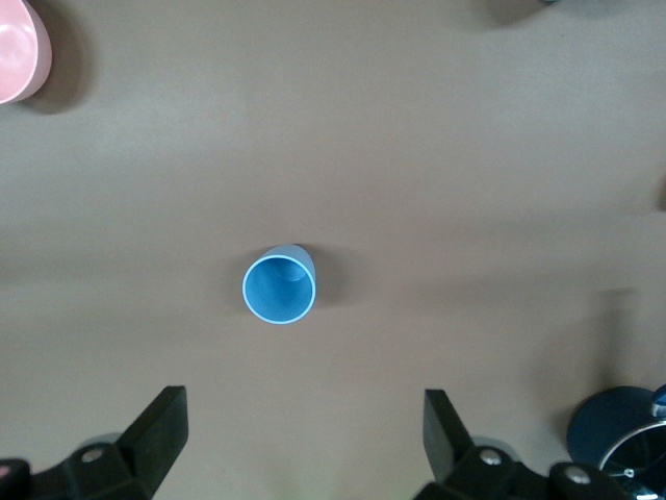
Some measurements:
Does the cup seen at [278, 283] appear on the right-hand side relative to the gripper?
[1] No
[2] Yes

1

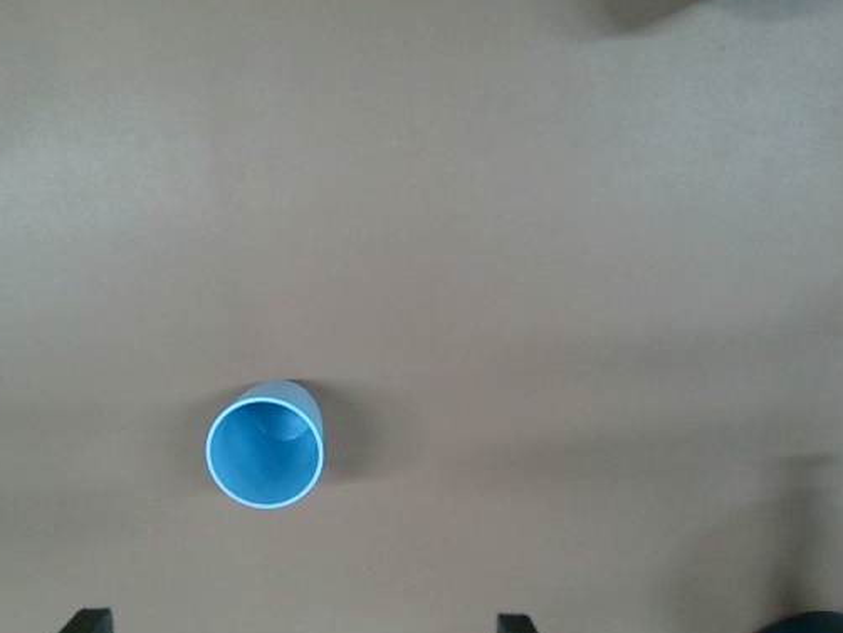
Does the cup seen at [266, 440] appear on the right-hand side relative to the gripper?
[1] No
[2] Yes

1

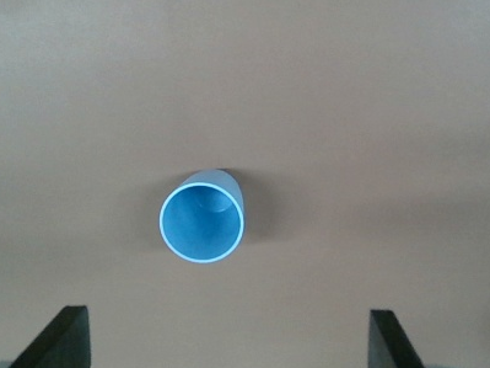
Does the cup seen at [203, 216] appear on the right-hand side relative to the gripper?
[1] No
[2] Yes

1

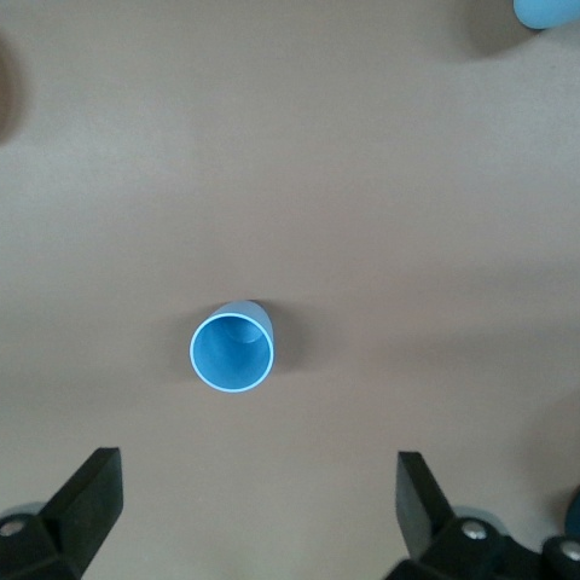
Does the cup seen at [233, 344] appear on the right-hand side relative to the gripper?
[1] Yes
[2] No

2

